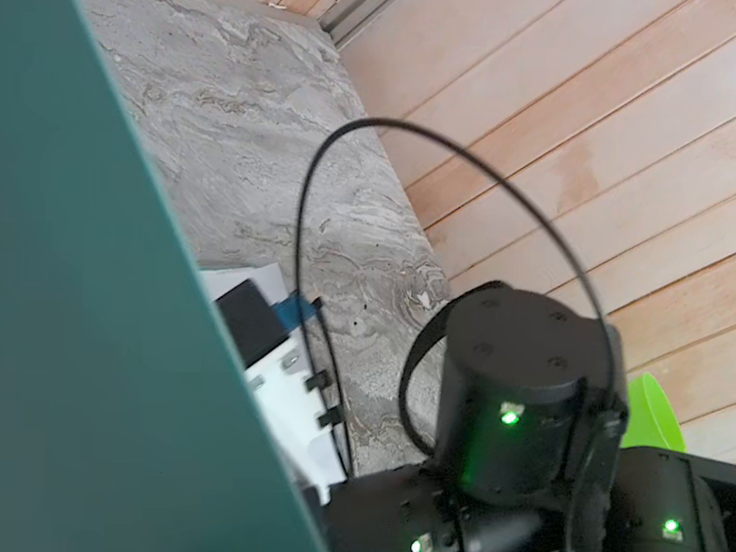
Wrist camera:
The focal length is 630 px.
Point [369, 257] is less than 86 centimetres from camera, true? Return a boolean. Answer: True
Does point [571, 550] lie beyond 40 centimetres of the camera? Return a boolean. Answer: False
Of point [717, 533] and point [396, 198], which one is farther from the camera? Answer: Point [396, 198]
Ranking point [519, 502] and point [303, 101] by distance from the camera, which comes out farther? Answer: Point [303, 101]
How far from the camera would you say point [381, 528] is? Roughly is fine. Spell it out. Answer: Twenty-five centimetres
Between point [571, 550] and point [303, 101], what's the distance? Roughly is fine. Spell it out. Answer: Forty-nine centimetres
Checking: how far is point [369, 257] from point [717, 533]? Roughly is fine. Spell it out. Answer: Forty-one centimetres
